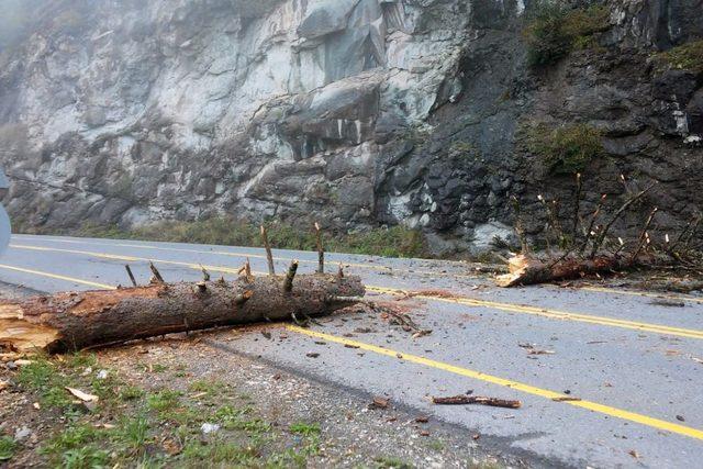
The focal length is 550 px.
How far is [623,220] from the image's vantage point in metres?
13.6

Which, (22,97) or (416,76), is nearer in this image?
(416,76)

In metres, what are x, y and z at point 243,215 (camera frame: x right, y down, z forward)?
(-4.32, -0.74, 21.92)

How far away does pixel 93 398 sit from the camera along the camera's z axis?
4.32 m

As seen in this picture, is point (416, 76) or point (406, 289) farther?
point (416, 76)

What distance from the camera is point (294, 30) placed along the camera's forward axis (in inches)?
903

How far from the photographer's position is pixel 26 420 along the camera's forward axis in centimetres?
407

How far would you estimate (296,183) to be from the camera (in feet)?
68.9

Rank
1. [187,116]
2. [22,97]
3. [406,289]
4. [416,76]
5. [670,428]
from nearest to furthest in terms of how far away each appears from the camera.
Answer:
[670,428]
[406,289]
[416,76]
[187,116]
[22,97]

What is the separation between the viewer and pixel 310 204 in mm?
20172

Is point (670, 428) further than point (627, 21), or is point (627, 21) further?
point (627, 21)

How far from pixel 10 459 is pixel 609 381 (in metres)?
4.45

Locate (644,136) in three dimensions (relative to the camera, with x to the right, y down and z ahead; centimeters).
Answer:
(745, -249, 1398)

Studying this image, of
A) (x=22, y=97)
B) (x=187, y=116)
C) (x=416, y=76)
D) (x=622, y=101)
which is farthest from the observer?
(x=22, y=97)

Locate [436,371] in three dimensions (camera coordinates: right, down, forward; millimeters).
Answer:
(759, 1224, 4898)

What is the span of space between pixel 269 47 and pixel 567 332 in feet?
68.7

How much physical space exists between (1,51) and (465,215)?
34275mm

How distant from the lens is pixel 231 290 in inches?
257

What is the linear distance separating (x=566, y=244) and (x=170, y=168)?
19.3m

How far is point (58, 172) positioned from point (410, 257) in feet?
69.2

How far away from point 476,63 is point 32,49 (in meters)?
27.9

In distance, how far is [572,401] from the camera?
417cm

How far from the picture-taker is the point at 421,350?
557 centimetres
